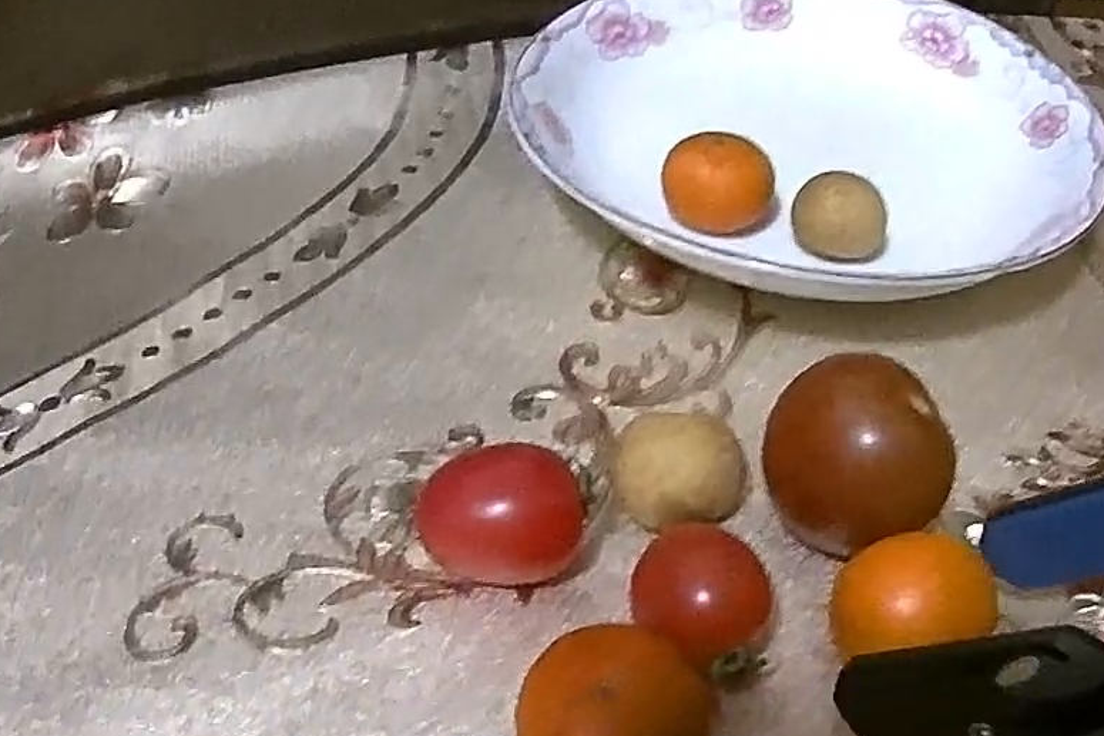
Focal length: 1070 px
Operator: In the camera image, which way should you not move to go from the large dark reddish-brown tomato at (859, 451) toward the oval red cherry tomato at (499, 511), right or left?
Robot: right
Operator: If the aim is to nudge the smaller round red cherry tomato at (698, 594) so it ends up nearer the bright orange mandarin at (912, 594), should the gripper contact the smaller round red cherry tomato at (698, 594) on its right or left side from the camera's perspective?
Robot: left
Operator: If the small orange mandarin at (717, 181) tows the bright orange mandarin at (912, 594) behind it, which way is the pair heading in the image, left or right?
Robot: left
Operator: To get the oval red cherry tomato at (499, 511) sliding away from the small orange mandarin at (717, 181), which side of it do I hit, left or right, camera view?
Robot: right
